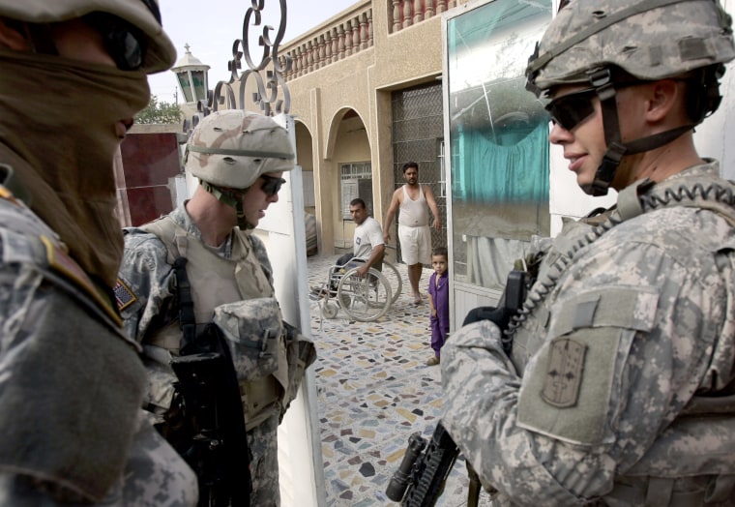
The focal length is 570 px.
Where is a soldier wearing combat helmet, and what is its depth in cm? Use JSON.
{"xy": [220, 282], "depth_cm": 157.6}
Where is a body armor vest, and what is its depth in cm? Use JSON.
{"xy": [222, 292], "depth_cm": 156.6}
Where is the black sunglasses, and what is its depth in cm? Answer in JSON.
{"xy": [119, 40], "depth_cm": 82.3}
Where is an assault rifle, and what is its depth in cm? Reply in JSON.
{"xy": [208, 409], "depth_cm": 139.1}
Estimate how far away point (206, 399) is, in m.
1.388
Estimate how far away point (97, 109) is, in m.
0.798
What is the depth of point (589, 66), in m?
1.006
